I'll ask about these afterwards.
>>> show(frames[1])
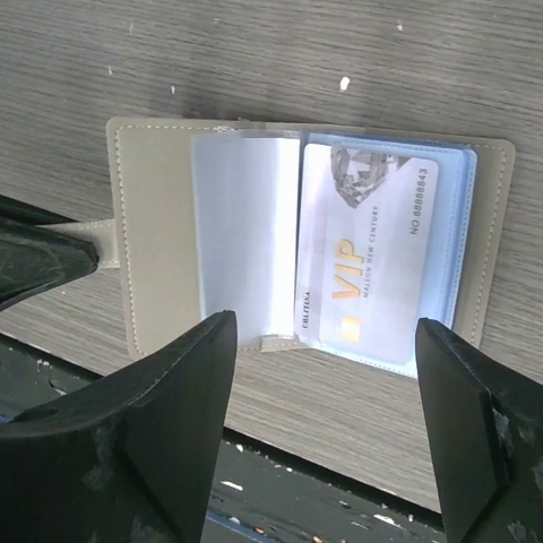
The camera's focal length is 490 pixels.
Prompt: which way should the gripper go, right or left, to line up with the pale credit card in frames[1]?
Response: right

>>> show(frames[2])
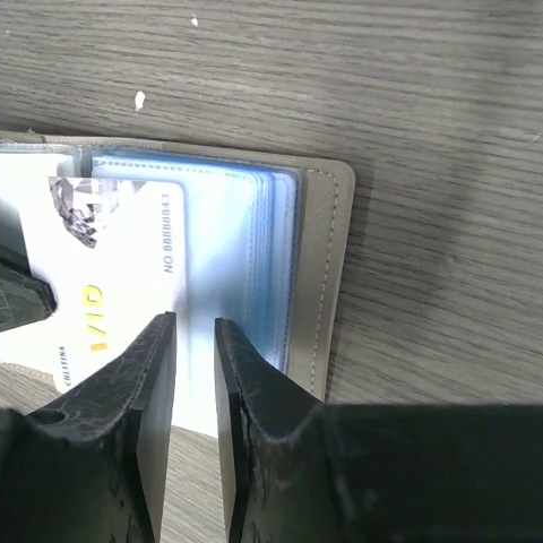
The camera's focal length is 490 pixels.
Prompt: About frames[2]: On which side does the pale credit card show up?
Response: left

